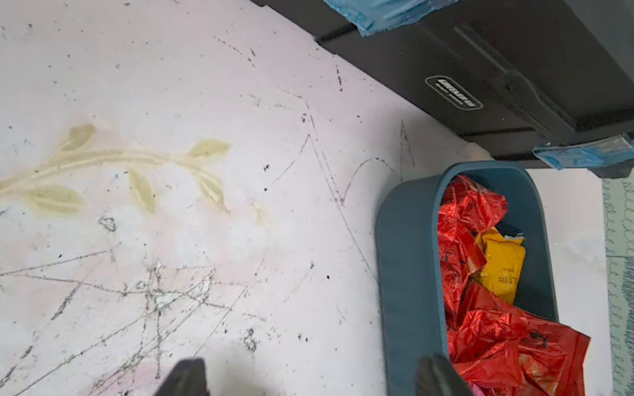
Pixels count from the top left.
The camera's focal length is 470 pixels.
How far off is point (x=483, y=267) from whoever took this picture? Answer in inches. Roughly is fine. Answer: It's roughly 15 inches from the lens.
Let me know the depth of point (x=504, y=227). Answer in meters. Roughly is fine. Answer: Depth: 0.44 meters.
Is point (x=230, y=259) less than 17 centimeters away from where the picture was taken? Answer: no
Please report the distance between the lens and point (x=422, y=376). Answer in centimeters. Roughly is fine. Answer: About 10 centimeters.
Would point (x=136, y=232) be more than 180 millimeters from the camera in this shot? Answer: yes
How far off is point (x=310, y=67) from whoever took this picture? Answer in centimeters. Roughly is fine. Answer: 34 centimeters.
